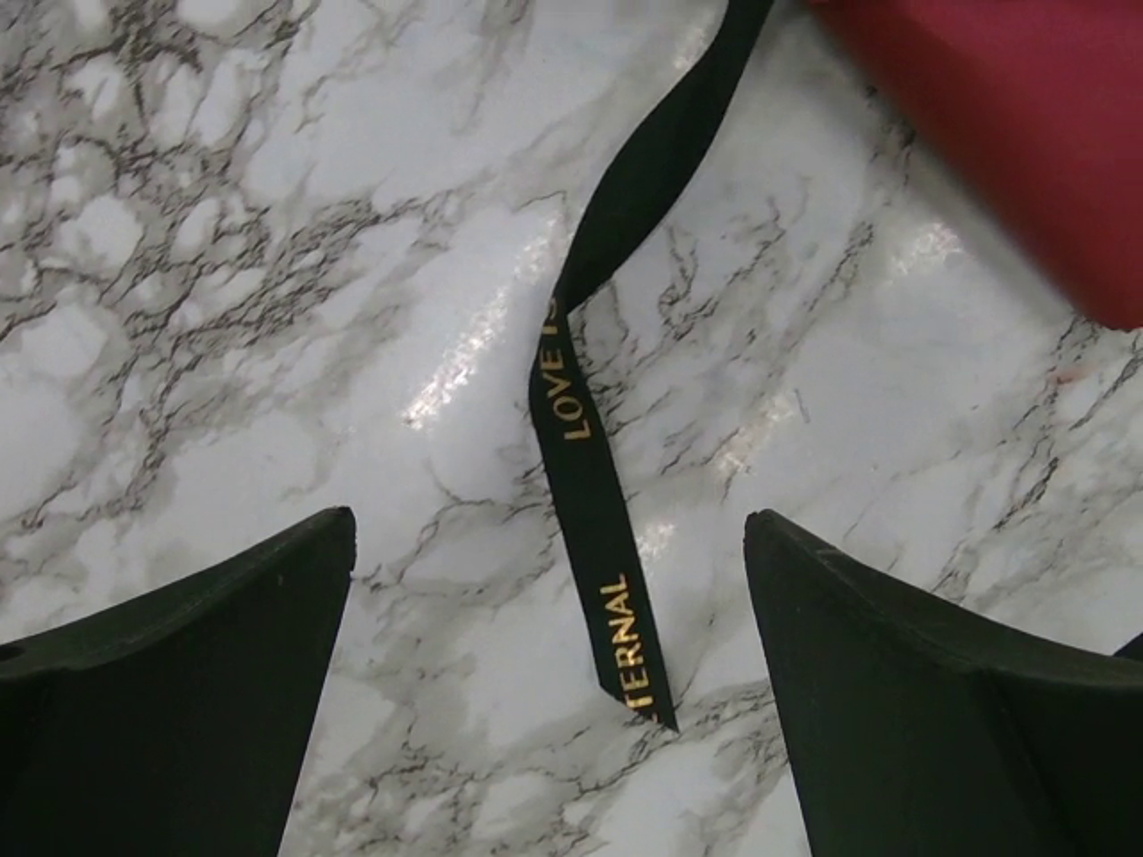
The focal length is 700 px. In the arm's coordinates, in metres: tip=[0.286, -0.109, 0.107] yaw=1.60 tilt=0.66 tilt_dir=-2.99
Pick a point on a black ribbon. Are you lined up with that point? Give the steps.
Black ribbon: pixel (656, 161)
Where the gripper would land if lowered straight down: (582, 435)
Error right in the picture: about 0.023 m
Error up in the picture: about 0.085 m
Picture right, in the arm's axes = (cos(yaw), sin(yaw)) = (cos(1.60), sin(1.60)) = (-0.029, 1.000)
Picture up, in the arm's axes = (-sin(yaw), cos(yaw)) = (-1.000, -0.029)
Move = error right * picture right + error up * picture up = 0.023 * (-0.029, 1.000) + 0.085 * (-1.000, -0.029) = (-0.086, 0.021) m
New position = tip + move = (0.286, -0.109) + (-0.086, 0.021) = (0.200, -0.088) m
Distance to move = sqrt((-0.086)^2 + 0.021^2) = 0.089 m
Lined up (within 0.02 m)? 0.089 >= 0.02, so no
